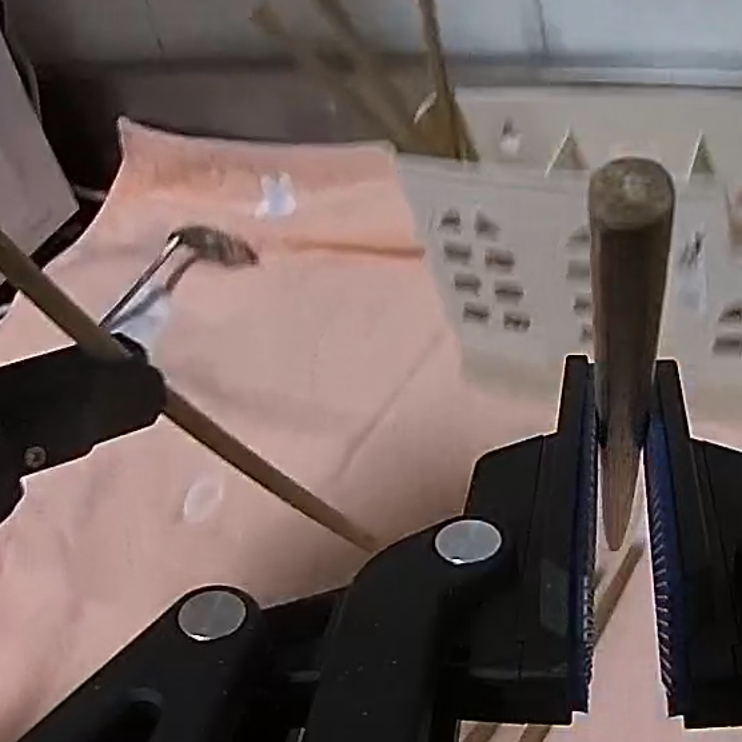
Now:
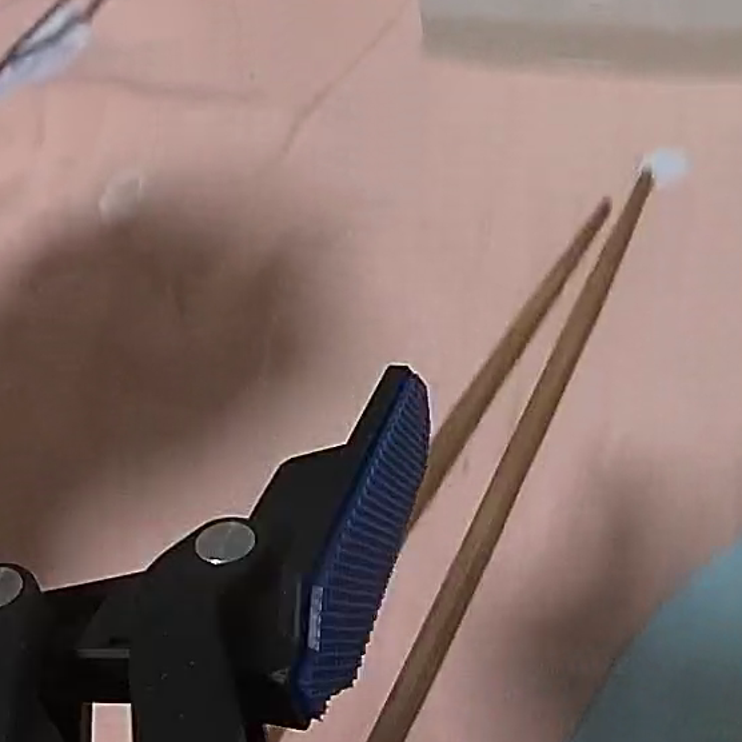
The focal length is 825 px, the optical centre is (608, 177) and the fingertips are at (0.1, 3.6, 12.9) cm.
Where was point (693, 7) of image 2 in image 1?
[695, 372]
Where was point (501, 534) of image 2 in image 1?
out of view
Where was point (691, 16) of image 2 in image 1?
[694, 377]
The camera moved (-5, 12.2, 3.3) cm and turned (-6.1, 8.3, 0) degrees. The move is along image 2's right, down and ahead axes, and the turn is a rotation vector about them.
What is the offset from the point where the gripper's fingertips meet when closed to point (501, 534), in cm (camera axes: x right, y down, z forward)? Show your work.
In image 1: out of view, so can't triangulate
Depth by eye ≈ 20.2 cm
Right of the camera ≈ -2.8 cm
Down from the camera ≈ 9.4 cm
From the fingertips = (right, down, depth) - fingertips = (-2.8, 9.4, 20.2) - (0.1, 3.6, 12.9) = (-2.9, 5.8, 7.3) cm
Between the fingers? no
